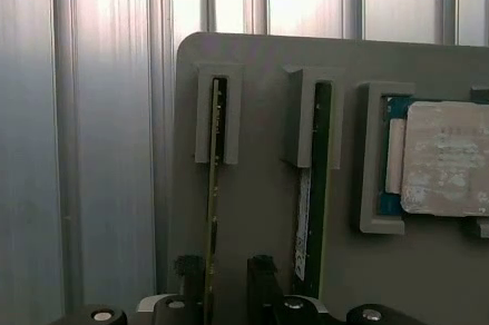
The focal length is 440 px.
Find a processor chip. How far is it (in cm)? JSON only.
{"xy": [452, 157], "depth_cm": 16.2}
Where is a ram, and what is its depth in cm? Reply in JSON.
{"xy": [214, 159], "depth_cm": 15.0}
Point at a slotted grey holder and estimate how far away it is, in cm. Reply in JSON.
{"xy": [426, 293], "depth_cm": 17.8}
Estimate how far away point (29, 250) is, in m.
0.18
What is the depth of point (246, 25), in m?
0.18
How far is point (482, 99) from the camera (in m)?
0.17
